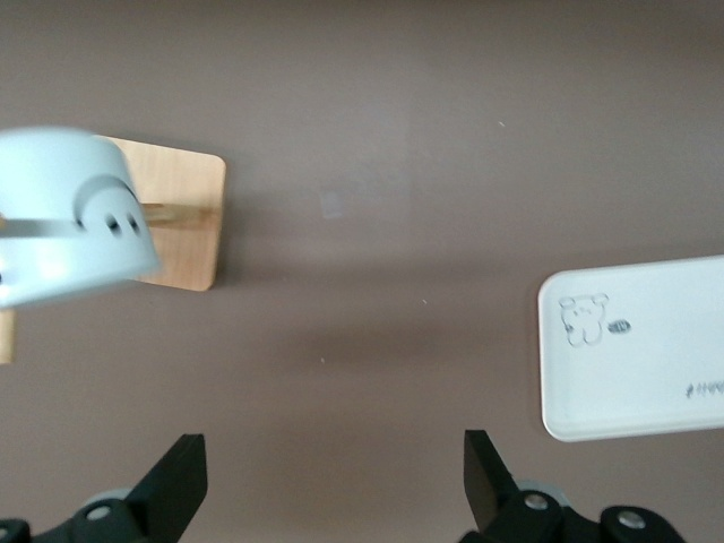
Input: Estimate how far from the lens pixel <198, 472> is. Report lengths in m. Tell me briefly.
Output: 0.146 meters from the camera.
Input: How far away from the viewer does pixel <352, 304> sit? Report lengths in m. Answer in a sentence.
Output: I'd say 0.537 meters.
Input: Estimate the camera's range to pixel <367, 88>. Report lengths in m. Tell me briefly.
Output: Somewhere near 0.498 meters.
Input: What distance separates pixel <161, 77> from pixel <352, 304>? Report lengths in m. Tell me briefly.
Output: Approximately 0.342 meters.
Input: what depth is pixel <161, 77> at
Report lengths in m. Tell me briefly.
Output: About 0.494 meters.
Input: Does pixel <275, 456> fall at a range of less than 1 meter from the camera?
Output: Yes
